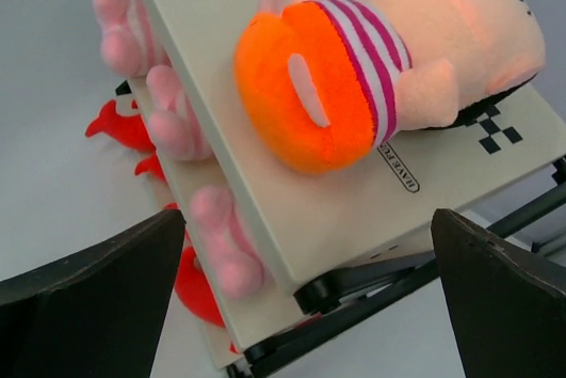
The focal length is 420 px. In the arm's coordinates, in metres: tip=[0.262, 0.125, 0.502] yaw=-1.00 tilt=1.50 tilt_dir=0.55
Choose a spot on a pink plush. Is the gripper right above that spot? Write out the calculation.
Pink plush: at (240, 273)
Where the gripper would land: (272, 276)
Gap right in the image ~ -0.003 m
Gap up in the image ~ 0.043 m
Image right, in the arm's axes = (cos(yaw), sin(yaw)) = (cos(-1.00), sin(-1.00)) = (0.540, -0.841)
Image up, in the arm's axes = (-sin(yaw), cos(yaw)) = (0.841, 0.540)
Move = gap right * image right + gap up * image up = -0.003 * (0.540, -0.841) + 0.043 * (0.841, 0.540) = (0.035, 0.026) m
New position = tip + move = (0.262, 0.125) + (0.035, 0.026) = (0.297, 0.151) m
Distance to move = sqrt(0.035**2 + 0.026**2) = 0.044 m
Lined up (within 0.02 m)? 0.044 >= 0.02, so no
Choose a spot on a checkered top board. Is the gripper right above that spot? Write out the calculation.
Checkered top board: at (311, 224)
Where the gripper would land: (272, 276)
Gap right in the image ~ 0.016 m
Gap up in the image ~ 0.025 m
Image right, in the arm's axes = (cos(yaw), sin(yaw)) = (cos(-1.00), sin(-1.00)) = (0.540, -0.841)
Image up, in the arm's axes = (-sin(yaw), cos(yaw)) = (0.841, 0.540)
Move = gap right * image right + gap up * image up = 0.016 * (0.540, -0.841) + 0.025 * (0.841, 0.540) = (0.030, 0.000) m
New position = tip + move = (0.262, 0.125) + (0.030, 0.000) = (0.292, 0.125) m
Distance to move = sqrt(0.030**2 + 0.000**2) = 0.030 m
Lined up (within 0.02 m)? 0.030 >= 0.02, so no
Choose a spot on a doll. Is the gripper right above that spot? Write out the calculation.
Doll: at (437, 35)
Where the gripper would land: (272, 276)
Gap right in the image ~ 0.055 m
Gap up in the image ~ 0.089 m
Image right, in the arm's axes = (cos(yaw), sin(yaw)) = (cos(-1.00), sin(-1.00)) = (0.540, -0.841)
Image up, in the arm's axes = (-sin(yaw), cos(yaw)) = (0.841, 0.540)
Move = gap right * image right + gap up * image up = 0.055 * (0.540, -0.841) + 0.089 * (0.841, 0.540) = (0.105, 0.002) m
New position = tip + move = (0.262, 0.125) + (0.105, 0.002) = (0.367, 0.127) m
Distance to move = sqrt(0.105**2 + 0.002**2) = 0.105 m
Lined up (within 0.02 m)? 0.105 >= 0.02, so no
